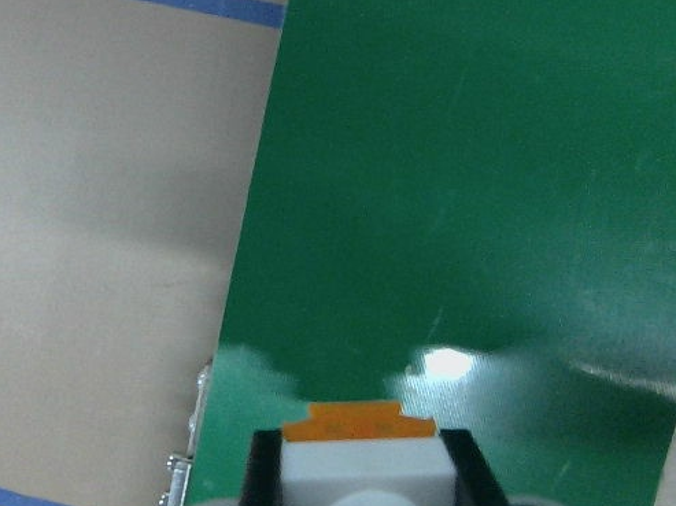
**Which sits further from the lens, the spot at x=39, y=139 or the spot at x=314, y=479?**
The spot at x=39, y=139.

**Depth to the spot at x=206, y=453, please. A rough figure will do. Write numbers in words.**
Two hundred fifteen millimetres.

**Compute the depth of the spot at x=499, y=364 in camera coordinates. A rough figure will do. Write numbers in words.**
Two hundred eight millimetres.

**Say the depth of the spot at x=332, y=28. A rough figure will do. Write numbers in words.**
One hundred ninety-seven millimetres.

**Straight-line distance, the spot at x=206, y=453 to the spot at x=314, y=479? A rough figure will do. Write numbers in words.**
Ninety-four millimetres.

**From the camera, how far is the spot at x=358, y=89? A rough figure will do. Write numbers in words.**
One hundred ninety-nine millimetres.

